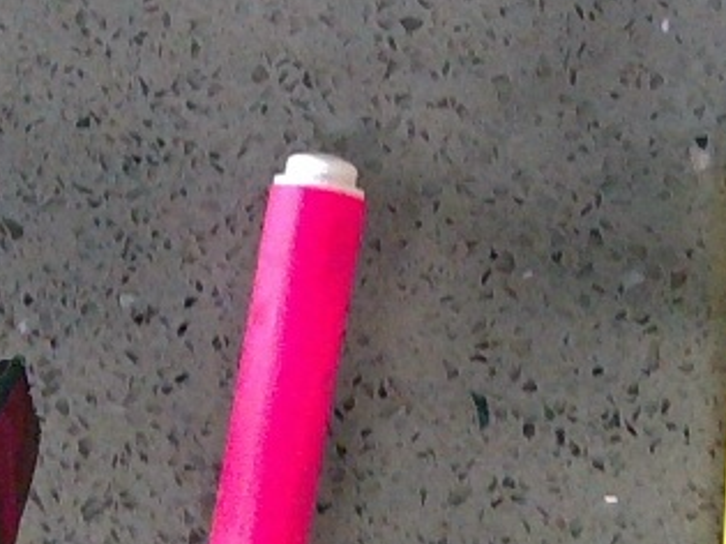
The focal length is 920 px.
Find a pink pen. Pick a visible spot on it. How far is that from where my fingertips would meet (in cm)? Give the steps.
Where the fingertips would meet: at (391, 392), depth ≈ 10.0 cm
Pink pen: at (314, 204), depth ≈ 14.5 cm
Forward = object depth − fingertip depth = 14.5 − 10.0 = 4.5 cm
Right of the fingertips ≈ -0.9 cm
Down from the fingertips ≈ -2.0 cm
Total distance = √(forward² + right² + down²) = √(4.5² + (-0.9)² + (-2.0)²) = 5.0 cm
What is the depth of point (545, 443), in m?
0.149
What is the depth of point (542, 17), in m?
0.158
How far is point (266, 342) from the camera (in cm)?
14.4
